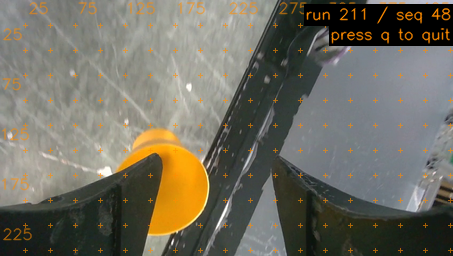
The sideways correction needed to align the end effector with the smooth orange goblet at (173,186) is 1.6 in to the left.
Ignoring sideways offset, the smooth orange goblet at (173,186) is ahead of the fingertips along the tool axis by 0.4 in.
